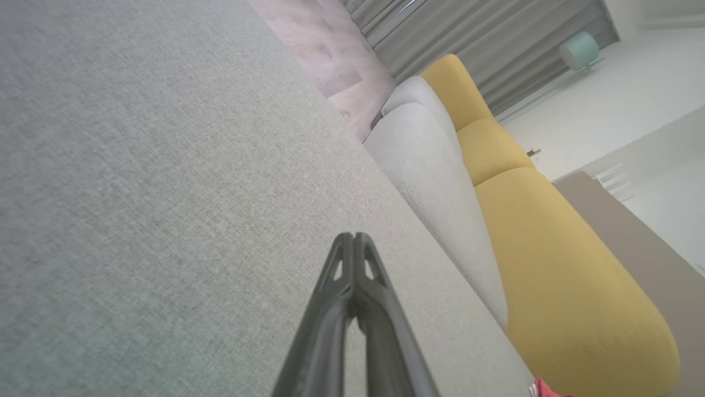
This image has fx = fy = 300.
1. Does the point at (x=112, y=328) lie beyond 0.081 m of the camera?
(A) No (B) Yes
B
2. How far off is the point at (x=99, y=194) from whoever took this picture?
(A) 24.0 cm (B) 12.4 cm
B
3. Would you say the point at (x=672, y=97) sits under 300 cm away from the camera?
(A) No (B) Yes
B
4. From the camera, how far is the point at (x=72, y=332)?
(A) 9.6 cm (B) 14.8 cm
A
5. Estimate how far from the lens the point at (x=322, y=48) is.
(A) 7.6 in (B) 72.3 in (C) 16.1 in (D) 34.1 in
B
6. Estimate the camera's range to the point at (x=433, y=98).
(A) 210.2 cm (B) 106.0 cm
A
